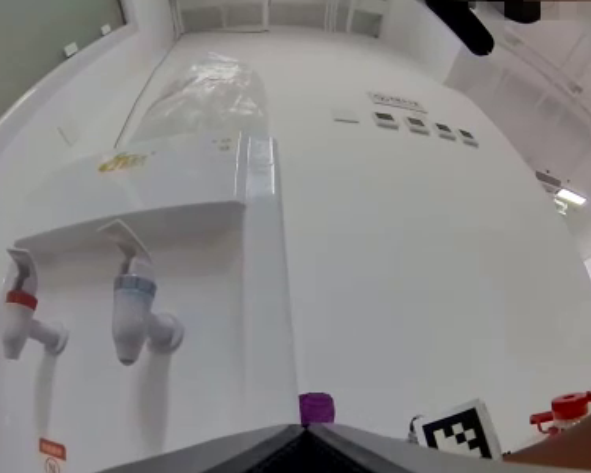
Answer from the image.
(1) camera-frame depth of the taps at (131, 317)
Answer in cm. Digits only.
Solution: 11.1
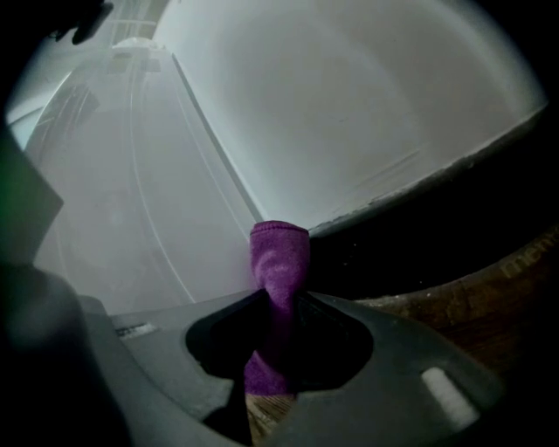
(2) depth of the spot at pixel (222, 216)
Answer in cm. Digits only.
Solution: 14.8
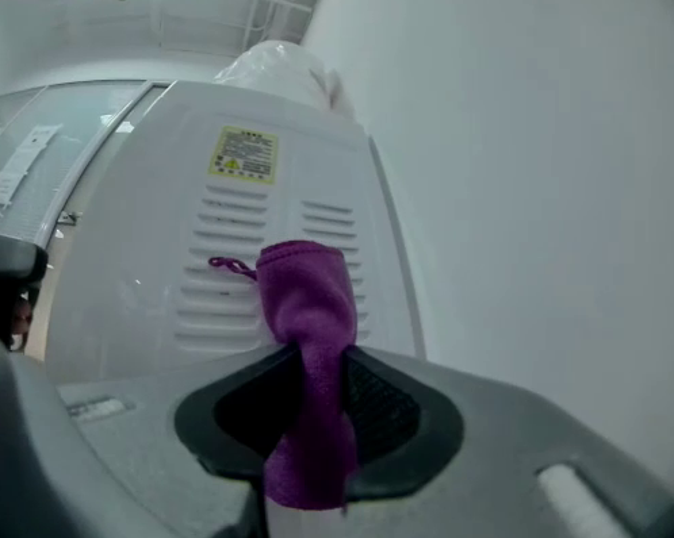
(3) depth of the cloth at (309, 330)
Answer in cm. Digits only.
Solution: 10.1
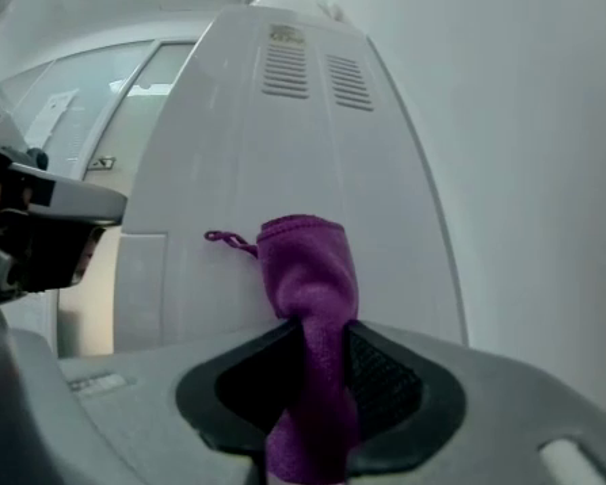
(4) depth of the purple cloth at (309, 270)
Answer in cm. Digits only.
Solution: 10.6
